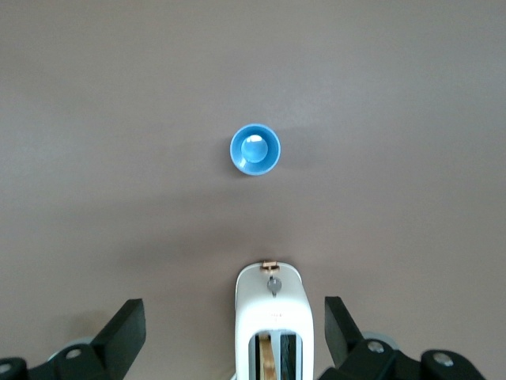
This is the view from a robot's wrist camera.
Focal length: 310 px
Quick one: gripper-relative move to the blue cup, all three components? Report lengths in inches. -> Estimate: 1 inch to the right, 4 inches up and 17 inches forward.
